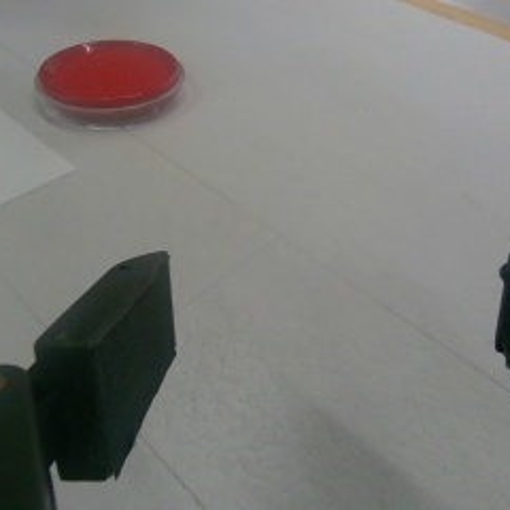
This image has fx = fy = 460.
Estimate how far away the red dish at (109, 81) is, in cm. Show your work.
Physical span ≈ 7.4 cm
Edges: (37, 81), (179, 81)
Apparent span = 179 − 37 = 142 px
Depth = focal length × physical span / apparent span = 460 × 7.4 / 142 = 24.0 cm
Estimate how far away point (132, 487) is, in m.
0.126
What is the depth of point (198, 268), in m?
0.182
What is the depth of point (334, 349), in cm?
16.1
